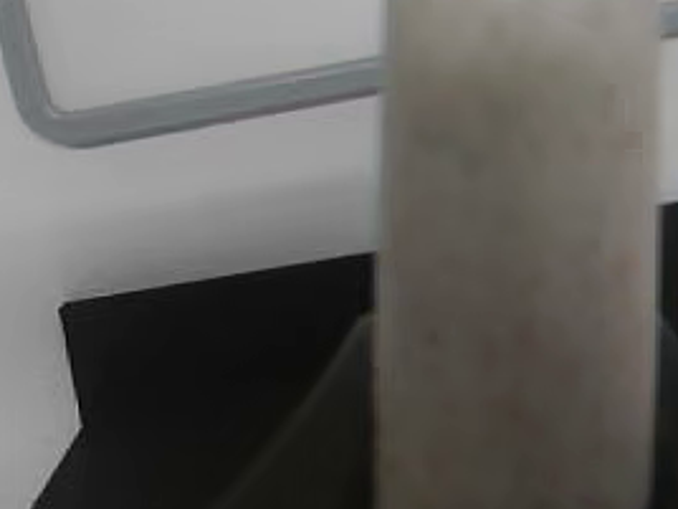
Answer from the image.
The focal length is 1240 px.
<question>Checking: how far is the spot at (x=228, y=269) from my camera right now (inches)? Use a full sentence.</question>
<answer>The camera is separated from the spot at (x=228, y=269) by 12.1 in.</answer>
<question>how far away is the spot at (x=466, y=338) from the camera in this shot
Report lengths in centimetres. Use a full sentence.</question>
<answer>From the viewpoint of this photo, the spot at (x=466, y=338) is 7.5 cm away.</answer>
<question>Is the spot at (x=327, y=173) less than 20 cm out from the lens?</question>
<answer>nope</answer>
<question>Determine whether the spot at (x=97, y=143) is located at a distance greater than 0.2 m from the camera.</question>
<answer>yep</answer>
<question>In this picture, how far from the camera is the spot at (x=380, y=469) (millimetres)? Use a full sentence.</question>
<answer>Looking through the camera, the spot at (x=380, y=469) is about 85 mm away.</answer>
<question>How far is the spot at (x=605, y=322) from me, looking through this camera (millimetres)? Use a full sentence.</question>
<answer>From the viewpoint of this photo, the spot at (x=605, y=322) is 77 mm away.</answer>
